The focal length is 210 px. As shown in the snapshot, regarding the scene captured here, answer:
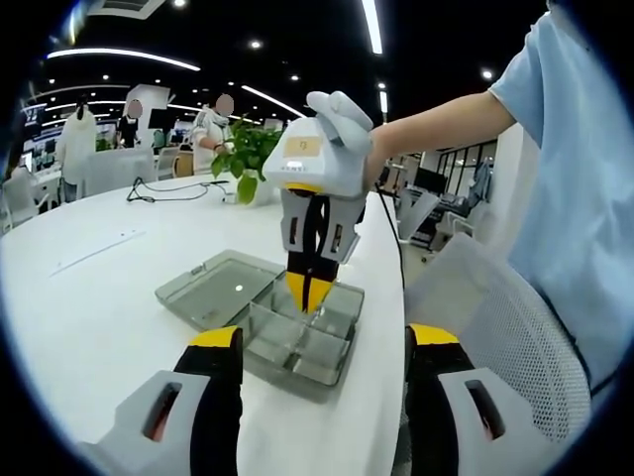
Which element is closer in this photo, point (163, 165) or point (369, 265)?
point (369, 265)

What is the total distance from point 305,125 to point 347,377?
24.4 cm

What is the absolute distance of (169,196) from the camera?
0.645 metres

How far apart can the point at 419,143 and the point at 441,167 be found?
6479 millimetres

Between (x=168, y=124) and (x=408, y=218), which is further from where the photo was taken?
(x=168, y=124)

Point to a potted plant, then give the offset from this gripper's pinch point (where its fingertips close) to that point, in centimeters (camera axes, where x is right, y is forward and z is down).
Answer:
(243, 149), offset (-26.9, 51.0, -35.2)

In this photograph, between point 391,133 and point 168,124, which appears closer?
point 391,133

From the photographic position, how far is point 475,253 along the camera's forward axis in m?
0.271

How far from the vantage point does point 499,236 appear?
5.240 ft

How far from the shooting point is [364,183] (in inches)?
7.03

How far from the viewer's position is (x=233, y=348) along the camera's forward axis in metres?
0.081

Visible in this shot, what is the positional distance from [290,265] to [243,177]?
1.740 feet

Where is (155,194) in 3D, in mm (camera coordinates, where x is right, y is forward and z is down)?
(-673, 632, -168)

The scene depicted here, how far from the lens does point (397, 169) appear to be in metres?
4.811

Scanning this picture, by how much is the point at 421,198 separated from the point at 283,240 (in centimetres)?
159.5

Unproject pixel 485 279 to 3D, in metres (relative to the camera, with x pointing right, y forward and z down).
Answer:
(0.233, 0.225, 0.060)

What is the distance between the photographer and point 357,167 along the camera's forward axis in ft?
0.473

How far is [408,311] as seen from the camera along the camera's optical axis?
33.6cm
